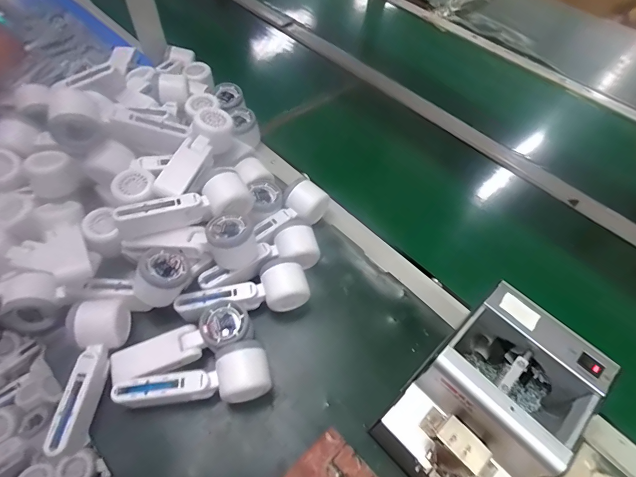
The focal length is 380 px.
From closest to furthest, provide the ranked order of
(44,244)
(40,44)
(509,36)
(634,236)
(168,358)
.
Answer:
(168,358), (44,244), (634,236), (40,44), (509,36)

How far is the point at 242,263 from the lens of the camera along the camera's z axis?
503 millimetres

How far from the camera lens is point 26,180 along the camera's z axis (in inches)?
20.28

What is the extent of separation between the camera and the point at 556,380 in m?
0.369

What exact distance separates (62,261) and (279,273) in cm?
28.1

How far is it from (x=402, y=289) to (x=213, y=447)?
0.306 metres

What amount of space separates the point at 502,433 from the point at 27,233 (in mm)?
581

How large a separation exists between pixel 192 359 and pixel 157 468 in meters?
0.114

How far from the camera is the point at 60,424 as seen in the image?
0.387 metres

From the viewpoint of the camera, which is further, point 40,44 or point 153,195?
point 40,44

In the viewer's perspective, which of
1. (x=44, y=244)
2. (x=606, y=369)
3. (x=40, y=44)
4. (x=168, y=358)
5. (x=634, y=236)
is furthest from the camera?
(x=40, y=44)

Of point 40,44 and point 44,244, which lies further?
point 40,44

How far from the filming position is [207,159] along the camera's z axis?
537mm

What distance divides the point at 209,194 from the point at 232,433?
297 millimetres

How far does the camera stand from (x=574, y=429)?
32.1 centimetres

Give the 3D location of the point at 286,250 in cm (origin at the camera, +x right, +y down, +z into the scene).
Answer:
(-4.3, 1.7, 51.9)

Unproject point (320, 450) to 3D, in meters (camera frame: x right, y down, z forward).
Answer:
(0.003, 0.218, 0.389)

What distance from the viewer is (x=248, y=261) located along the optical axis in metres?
0.503

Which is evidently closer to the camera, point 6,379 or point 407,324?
point 407,324

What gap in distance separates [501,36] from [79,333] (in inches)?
44.18

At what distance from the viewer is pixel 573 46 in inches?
57.73

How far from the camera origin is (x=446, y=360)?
0.344 meters

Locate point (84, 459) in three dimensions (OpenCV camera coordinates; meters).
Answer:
(-0.388, 0.368, 0.632)
